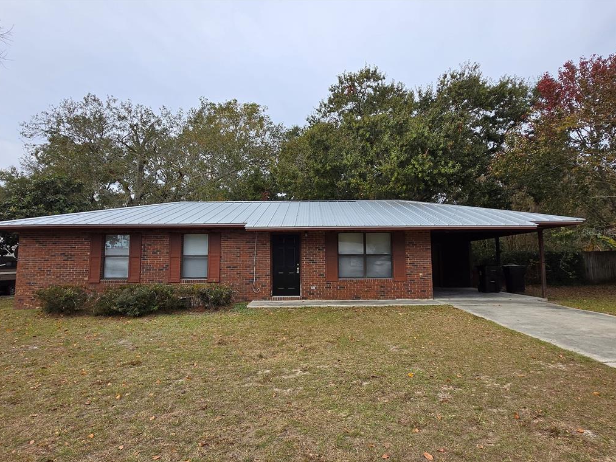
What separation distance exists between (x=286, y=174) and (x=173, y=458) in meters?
17.8

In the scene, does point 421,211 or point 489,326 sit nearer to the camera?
point 489,326

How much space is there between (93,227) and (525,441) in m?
11.1

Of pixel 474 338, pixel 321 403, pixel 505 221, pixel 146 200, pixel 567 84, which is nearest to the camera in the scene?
pixel 321 403

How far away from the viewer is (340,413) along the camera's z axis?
3.33 metres

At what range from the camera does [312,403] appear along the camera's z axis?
354cm

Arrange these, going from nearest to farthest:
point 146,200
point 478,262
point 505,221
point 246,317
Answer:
point 246,317, point 505,221, point 478,262, point 146,200

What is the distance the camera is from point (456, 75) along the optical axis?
18.3 m

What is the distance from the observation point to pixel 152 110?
73.3 ft

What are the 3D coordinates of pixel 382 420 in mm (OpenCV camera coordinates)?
(718, 1832, 3191)

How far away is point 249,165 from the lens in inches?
897

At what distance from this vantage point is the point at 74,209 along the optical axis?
15.8 metres

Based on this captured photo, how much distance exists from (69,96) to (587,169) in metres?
27.7

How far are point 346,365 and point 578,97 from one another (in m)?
15.4

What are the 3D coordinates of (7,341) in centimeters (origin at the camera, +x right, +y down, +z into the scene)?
(-575, 211, 631)

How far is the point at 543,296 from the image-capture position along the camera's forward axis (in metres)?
10.8

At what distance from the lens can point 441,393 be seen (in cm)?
376

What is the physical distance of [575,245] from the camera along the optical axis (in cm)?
1642

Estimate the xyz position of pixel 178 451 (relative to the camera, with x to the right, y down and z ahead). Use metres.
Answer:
(-1.07, 1.82, 2.72)

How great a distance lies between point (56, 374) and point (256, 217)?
731 cm

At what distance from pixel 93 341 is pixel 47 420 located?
3291mm

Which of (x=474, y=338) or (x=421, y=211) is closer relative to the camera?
(x=474, y=338)

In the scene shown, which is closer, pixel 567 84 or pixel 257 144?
pixel 567 84
